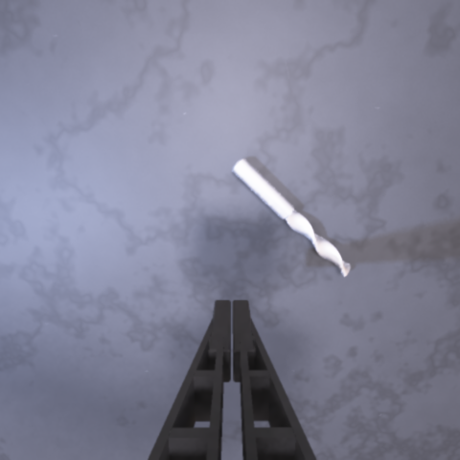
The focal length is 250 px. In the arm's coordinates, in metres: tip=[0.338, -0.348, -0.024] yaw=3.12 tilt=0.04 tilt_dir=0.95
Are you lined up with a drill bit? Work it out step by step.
Drill bit: pixel (287, 212)
Spot straight below the gripper: (233, 265)
Gap right in the picture ~ 0.030 m
Gap up in the picture ~ 0.037 m
Picture right, in the arm's axes = (cos(yaw), sin(yaw)) = (cos(3.12), sin(3.12)) = (-1.000, 0.022)
Picture up, in the arm's axes = (-sin(yaw), cos(yaw)) = (-0.022, -1.000)
Move = gap right * picture right + gap up * picture up = 0.030 * (-1.000, 0.022) + 0.037 * (-0.022, -1.000) = (-0.031, -0.036) m
New position = tip + move = (0.338, -0.348) + (-0.031, -0.036) = (0.307, -0.384) m
Distance to move = sqrt((-0.031)**2 + (-0.036)**2) = 0.048 m
Lined up (within 0.02 m)? 0.048 >= 0.02, so no
